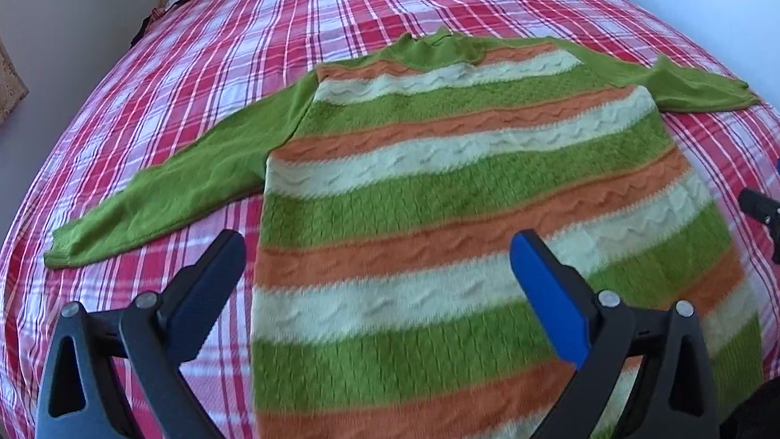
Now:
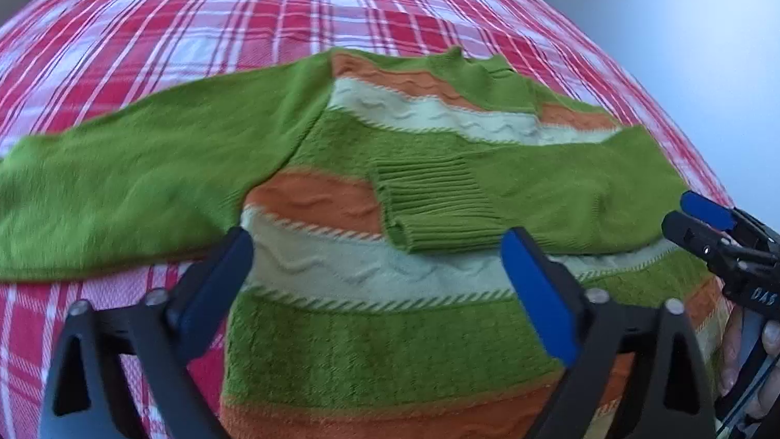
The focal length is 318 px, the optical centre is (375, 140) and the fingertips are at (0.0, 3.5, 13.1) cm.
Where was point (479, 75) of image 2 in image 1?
[421, 48]
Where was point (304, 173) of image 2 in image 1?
[300, 138]
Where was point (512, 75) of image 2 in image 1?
[447, 40]
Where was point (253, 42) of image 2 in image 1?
[270, 77]
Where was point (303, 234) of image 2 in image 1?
[300, 166]
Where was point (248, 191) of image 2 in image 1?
[272, 153]
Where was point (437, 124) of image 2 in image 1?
[384, 91]
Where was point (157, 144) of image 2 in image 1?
[223, 148]
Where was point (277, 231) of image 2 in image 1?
[286, 168]
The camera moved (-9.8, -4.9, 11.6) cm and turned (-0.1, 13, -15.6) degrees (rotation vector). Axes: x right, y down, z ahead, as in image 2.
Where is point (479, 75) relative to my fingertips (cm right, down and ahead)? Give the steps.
Same point in image 1: (421, 48)
Lens distortion: small
Without the rotation = (421, 48) rotated by (0.1, -13, 15.6) degrees = (372, 55)
Shift in x = 372 - 479 = -107 px
Pixels from centre = 372 - 375 = -3 px
Depth = (focal length * move right - pixels from centre * move ahead) / shift = (318 * (-9.8) - (-3) * 11.6) / (-107) = (-3116.4 - (-34.8)) / (-107) = -3081.6 / (-107) = 28.8 cm
Right of the camera: about 10.0 cm
Down from the camera: about -6.2 cm
Offset = (right, down, depth) - fingertips = (10.0, -6.2, 28.8) - (0.0, 3.5, 13.1) = (10.0, -9.7, 15.7) cm
Between the fingers? no
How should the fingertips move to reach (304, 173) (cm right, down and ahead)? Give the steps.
Same point in image 1: (300, 138)
Lens distortion: small
Without the rotation = (300, 138) rotated by (0.1, -13, 15.6) degrees = (223, 105)
Shift in x = 223 - 304 = -81 px
Pixels from centre = 223 - 375 = -152 px
Depth = (focal length * move right - pixels from centre * move ahead) / shift = (318 * (-9.8) - (-152) * 11.6) / (-81) = (-3116.4 - (-1763.2)) / (-81) = -1353.2 / (-81) = 16.7 cm
Right of the camera = (x - centre x) * depth / focal length = (304 - 375) * 16.7 / 318 = -3.7 cm
Down from the camera = (y - centre y) * depth / focal length = (173 - 140) * 16.7 / 318 = 1.7 cm
Offset = (right, down, depth) - fingertips = (-3.7, 1.7, 16.7) - (0.0, 3.5, 13.1) = (-3.7, -1.8, 3.6) cm
Between the fingers? no
